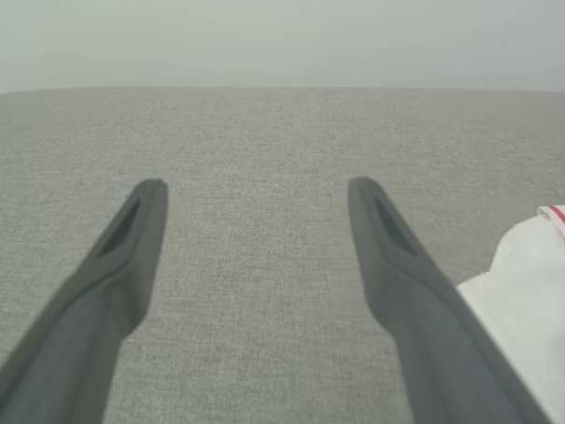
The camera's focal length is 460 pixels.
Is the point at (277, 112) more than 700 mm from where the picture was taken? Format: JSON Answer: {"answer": false}
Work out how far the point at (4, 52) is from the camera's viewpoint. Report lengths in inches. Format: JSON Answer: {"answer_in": 25.4}
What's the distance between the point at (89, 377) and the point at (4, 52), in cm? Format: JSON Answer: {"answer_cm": 74.3}
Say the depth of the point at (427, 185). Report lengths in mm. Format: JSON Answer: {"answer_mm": 302}
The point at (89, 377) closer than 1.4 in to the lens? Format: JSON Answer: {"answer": false}
